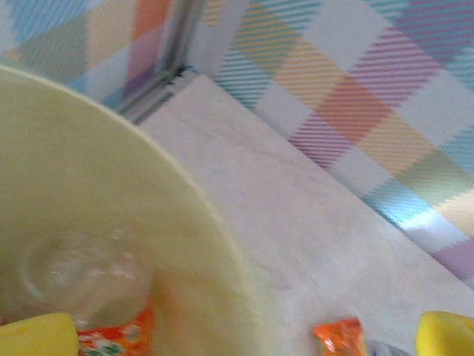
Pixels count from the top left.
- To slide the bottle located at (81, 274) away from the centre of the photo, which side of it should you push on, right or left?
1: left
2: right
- 2: right
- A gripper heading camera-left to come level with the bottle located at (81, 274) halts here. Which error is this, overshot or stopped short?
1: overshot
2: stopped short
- 2: stopped short
